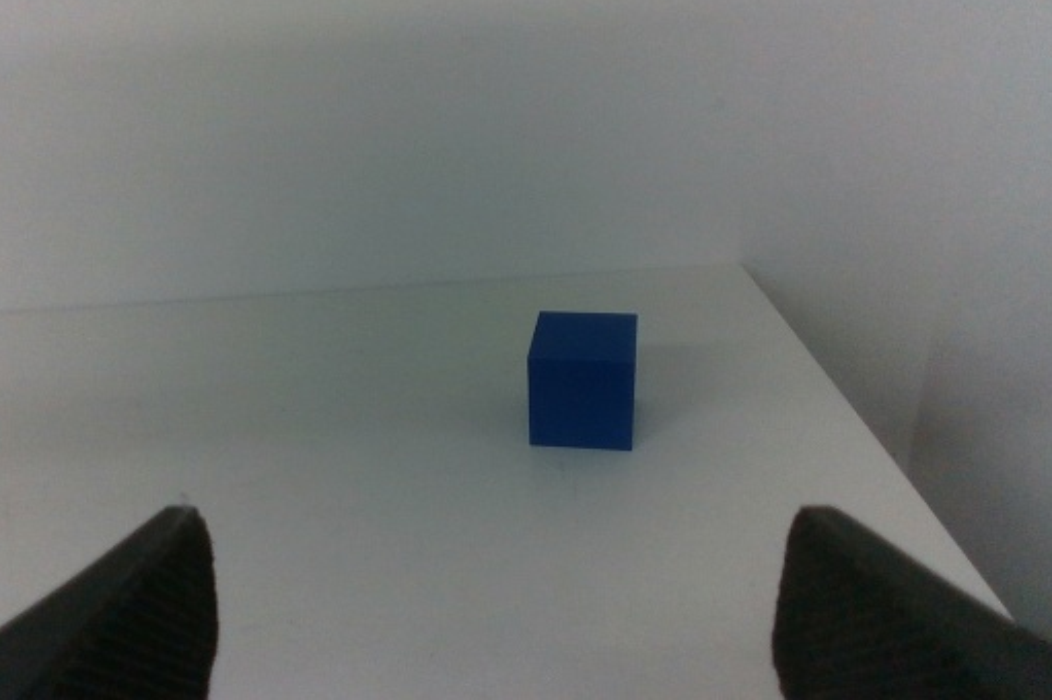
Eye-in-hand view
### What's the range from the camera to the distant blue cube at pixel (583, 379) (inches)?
Around 17.4 in.

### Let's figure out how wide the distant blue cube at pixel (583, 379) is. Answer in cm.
My estimate is 5.0 cm.

